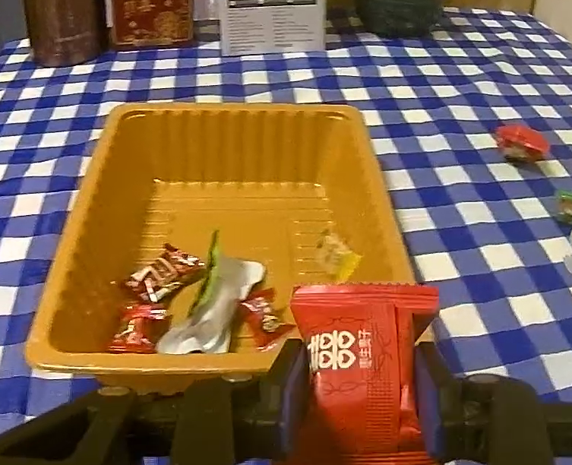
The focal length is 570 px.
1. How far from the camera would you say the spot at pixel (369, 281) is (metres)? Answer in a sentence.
The estimated depth of the spot at pixel (369, 281) from the camera is 0.360 metres.
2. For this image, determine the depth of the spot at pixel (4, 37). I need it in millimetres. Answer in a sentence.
The spot at pixel (4, 37) has a depth from the camera of 908 millimetres.
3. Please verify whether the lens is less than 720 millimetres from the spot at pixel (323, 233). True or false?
True.
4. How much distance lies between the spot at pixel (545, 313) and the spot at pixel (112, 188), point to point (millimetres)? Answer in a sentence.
The 3D distance between the spot at pixel (545, 313) and the spot at pixel (112, 188) comes to 329 millimetres.
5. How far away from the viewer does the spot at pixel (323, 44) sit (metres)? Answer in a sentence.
Looking through the camera, the spot at pixel (323, 44) is about 0.703 metres away.
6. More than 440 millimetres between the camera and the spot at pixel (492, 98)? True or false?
True.
